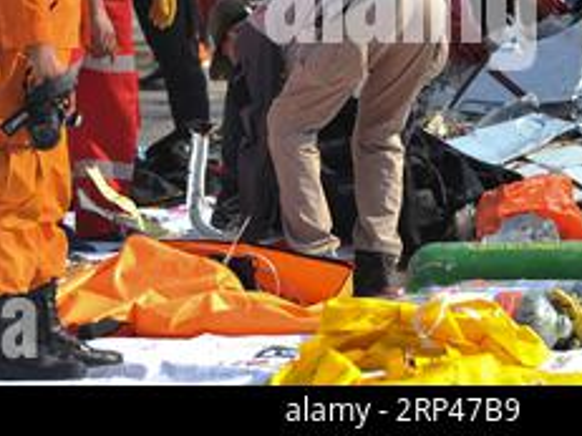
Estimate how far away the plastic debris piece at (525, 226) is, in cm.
1945.3
